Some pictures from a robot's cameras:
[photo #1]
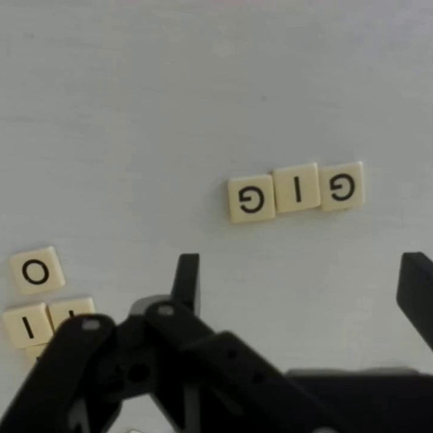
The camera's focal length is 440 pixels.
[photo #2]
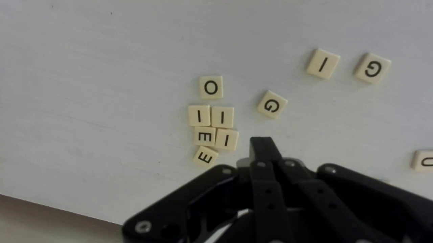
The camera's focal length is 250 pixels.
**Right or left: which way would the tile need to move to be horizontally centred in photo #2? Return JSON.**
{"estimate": "left"}

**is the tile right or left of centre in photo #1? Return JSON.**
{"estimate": "left"}

